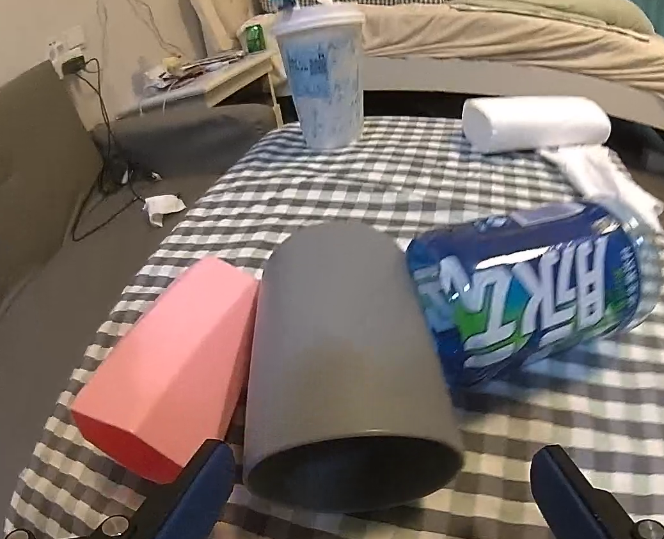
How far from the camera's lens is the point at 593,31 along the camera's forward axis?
99.9 centimetres

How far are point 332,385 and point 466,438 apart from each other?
0.268 ft

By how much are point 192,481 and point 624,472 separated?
16.6cm

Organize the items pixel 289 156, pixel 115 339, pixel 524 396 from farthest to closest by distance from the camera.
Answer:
pixel 289 156
pixel 115 339
pixel 524 396

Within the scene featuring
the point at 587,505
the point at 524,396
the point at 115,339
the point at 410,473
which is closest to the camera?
the point at 587,505

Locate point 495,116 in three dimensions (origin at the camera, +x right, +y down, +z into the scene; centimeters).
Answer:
(13.8, -14.2, 31.1)

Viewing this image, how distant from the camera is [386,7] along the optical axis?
4.172 feet

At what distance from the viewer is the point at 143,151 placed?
913mm

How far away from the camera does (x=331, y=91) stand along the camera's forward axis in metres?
0.341

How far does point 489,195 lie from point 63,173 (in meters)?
1.002

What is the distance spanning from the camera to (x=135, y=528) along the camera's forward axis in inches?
2.50

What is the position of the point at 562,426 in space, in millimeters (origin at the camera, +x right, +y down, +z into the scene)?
(100, 66, 141)

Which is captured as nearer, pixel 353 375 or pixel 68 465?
pixel 353 375

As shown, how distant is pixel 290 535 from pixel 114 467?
3.97 inches

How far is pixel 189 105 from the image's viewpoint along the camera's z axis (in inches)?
41.32

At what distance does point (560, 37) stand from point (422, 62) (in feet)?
1.691

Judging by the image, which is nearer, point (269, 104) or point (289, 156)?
point (289, 156)

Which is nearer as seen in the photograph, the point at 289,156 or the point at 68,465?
the point at 68,465

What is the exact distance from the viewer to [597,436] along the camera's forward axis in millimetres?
133

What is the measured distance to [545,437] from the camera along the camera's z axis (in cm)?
13.9

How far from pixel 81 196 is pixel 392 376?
3.469 feet

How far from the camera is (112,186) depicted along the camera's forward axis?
951 millimetres

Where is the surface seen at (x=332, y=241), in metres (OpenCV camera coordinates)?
(0.000, -0.011, 0.156)
